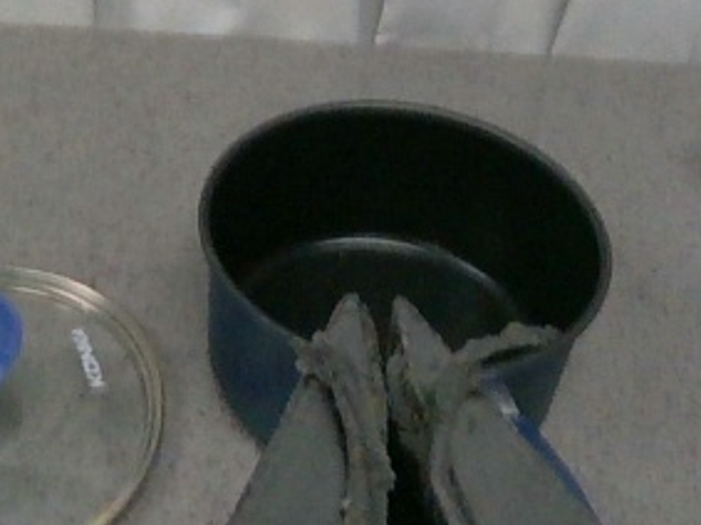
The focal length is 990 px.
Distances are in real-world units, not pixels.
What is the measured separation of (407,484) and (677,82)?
0.663 meters

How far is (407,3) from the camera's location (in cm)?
66.6

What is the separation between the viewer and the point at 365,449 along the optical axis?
7.9 cm

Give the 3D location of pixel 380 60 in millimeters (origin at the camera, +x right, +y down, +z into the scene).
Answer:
(20, -140, 678)

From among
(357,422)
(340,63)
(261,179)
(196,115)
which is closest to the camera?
(357,422)

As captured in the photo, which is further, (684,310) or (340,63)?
(340,63)

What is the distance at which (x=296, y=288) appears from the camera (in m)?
0.493

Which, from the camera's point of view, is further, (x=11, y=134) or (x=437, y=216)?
(x=11, y=134)

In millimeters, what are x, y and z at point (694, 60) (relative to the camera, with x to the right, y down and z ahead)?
(247, -146, 720)

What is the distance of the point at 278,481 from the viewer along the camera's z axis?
0.075 meters

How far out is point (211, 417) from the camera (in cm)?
43.5

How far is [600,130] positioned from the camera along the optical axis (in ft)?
2.109

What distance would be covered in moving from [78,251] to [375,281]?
0.153 m

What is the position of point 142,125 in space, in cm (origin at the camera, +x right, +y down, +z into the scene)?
(-12.7, -8.4, 59.3)

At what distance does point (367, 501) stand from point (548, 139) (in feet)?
1.882

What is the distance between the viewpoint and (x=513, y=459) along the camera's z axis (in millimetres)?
80

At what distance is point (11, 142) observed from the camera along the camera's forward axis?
1.859 feet

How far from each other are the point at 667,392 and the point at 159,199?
0.276 metres

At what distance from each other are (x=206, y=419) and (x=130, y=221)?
13.9 centimetres

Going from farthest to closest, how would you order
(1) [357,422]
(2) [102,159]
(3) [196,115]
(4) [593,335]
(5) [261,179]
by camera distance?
(3) [196,115]
(2) [102,159]
(4) [593,335]
(5) [261,179]
(1) [357,422]

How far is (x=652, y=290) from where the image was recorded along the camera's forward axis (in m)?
0.535

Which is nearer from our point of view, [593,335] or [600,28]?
[593,335]

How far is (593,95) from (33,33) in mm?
385
